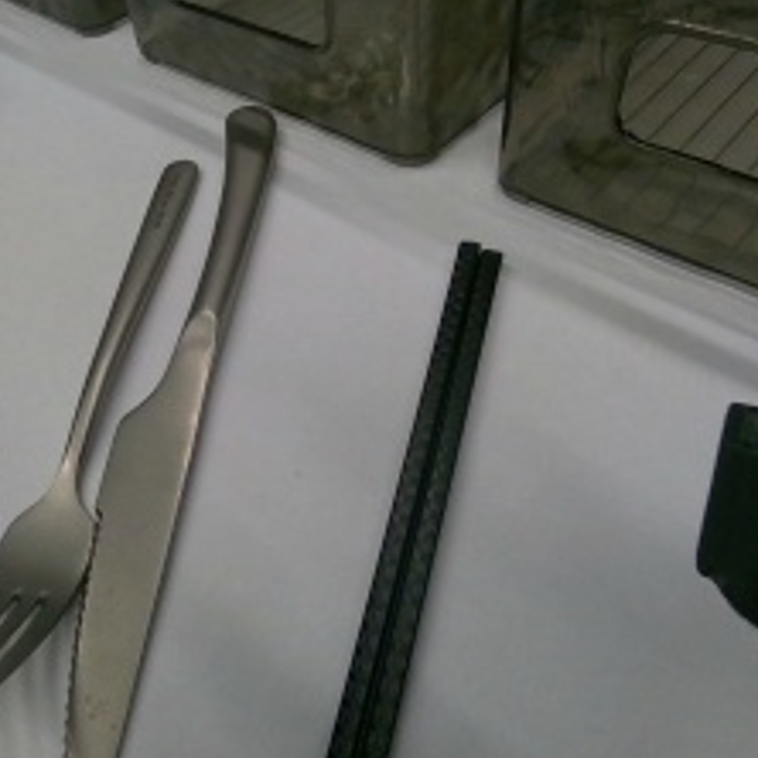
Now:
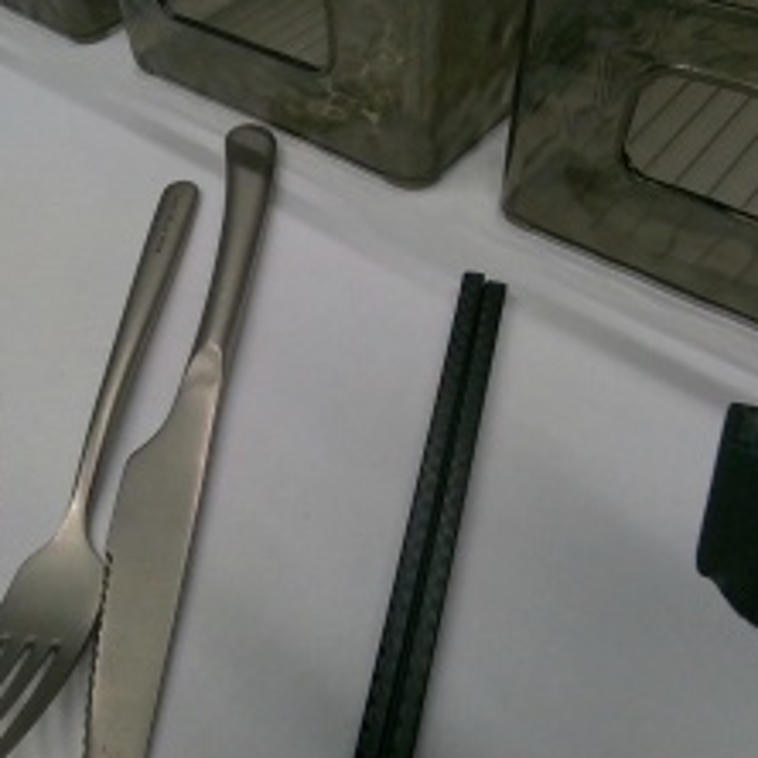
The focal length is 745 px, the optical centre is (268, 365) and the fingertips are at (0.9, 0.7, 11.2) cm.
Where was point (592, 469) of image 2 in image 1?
[586, 429]
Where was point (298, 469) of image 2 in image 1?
[290, 430]
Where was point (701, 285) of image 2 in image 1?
[700, 252]
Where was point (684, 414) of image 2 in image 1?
[681, 377]
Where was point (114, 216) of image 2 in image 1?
[115, 194]
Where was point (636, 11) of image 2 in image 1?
out of view
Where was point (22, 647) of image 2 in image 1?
[9, 598]
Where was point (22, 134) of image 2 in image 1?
[27, 120]
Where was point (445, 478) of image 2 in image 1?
[437, 438]
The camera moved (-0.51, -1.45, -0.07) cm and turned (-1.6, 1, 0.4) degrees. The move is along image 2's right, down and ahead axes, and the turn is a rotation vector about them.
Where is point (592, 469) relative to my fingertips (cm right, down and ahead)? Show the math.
Same point in image 1: (586, 429)
Lens distortion: small
With the camera's turn undone = (586, 429) rotated by (1.6, -1, -0.4) degrees = (570, 406)
Shift in y = 406 - 469 = -63 px
Pixels from centre = 406 - 365 = 41 px
Depth = (focal length × move down - pixels from centre × move ahead) / shift = (745 × (-1.45) - 41 × (-0.07)) / (-63) = (-1080.25 - (-2.87)) / (-63) = -1077.38 / (-63) = 17.1 cm
Right of the camera = (x - centre x) × depth / focal length = (592 - 268) × 17.1 / 745 = 7.4 cm
Down from the camera = (y - centre y) × depth / focal length = (469 - 365) × 17.1 / 745 = 2.4 cm
From the fingertips = (right, down, depth) - fingertips = (7.4, 2.4, 17.1) - (0.9, 0.7, 11.2) = (6.5, 1.7, 5.9) cm
Between the fingers? no
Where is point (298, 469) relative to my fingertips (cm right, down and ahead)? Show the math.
Same point in image 1: (290, 430)
Lens distortion: small
With the camera's turn undone = (290, 430) rotated by (1.6, -1, -0.4) degrees = (277, 409)
Shift in y = 409 - 469 = -60 px
Pixels from centre = 409 - 365 = 44 px
Depth = (focal length × move down - pixels from centre × move ahead) / shift = (745 × (-1.45) - 44 × (-0.07)) / (-60) = (-1080.25 - (-3.08)) / (-60) = -1077.17 / (-60) = 18.0 cm
Right of the camera = (x - centre x) × depth / focal length = (298 - 268) × 18.0 / 745 = 0.7 cm
Down from the camera = (y - centre y) × depth / focal length = (469 - 365) × 18.0 / 745 = 2.5 cm
From the fingertips = (right, down, depth) - fingertips = (0.7, 2.5, 18.0) - (0.9, 0.7, 11.2) = (-0.2, 1.8, 6.8) cm
Between the fingers? no
